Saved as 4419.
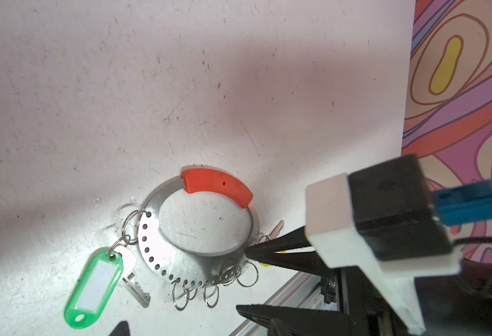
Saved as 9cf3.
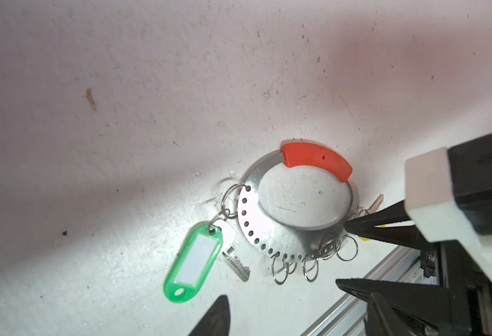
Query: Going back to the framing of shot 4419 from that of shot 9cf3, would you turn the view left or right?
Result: right
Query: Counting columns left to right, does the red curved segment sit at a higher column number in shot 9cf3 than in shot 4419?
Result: yes
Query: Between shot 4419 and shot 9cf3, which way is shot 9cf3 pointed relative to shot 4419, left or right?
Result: left
